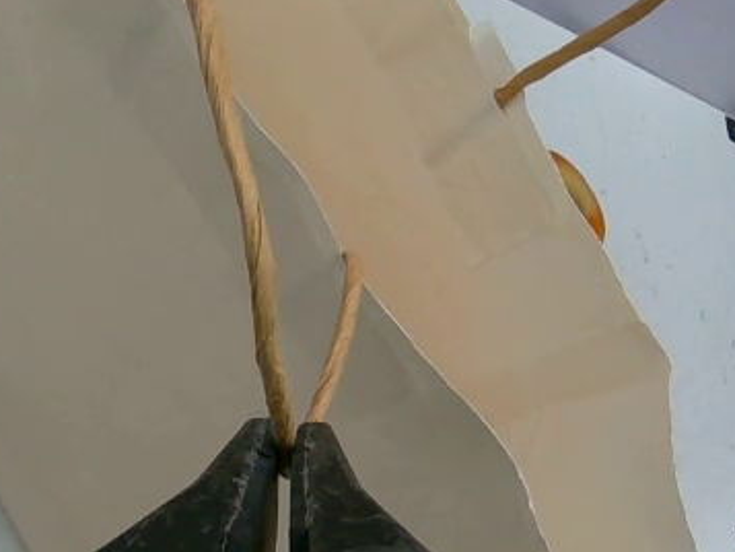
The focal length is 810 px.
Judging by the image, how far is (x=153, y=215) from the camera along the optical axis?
0.701ft

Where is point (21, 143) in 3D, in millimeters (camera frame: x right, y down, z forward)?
(-102, -39, 236)

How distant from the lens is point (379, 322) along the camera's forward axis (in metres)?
0.18

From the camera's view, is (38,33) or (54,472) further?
(54,472)

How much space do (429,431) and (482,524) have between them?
0.03 meters

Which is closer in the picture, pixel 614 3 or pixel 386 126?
pixel 386 126

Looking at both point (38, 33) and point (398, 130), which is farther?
point (398, 130)

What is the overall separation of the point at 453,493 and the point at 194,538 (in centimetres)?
11.2

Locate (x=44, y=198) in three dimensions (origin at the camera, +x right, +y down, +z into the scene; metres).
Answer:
(-0.098, -0.023, 0.241)

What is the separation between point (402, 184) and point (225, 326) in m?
0.09

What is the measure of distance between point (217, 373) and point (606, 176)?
0.62 metres

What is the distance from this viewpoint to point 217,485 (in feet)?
0.34

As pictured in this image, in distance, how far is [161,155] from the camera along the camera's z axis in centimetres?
20.1

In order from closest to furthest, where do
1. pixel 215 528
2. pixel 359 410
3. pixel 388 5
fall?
1. pixel 215 528
2. pixel 359 410
3. pixel 388 5

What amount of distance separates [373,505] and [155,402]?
0.559 feet

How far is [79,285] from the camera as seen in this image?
25.1cm

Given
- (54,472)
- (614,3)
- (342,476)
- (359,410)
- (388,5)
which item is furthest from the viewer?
(614,3)

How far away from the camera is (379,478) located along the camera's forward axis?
195 mm

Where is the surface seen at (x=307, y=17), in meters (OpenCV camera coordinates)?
(-0.020, -0.083, 0.267)

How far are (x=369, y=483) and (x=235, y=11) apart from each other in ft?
0.53

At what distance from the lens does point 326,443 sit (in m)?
0.12

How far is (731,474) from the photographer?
719 millimetres

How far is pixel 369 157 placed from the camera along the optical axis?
275 mm
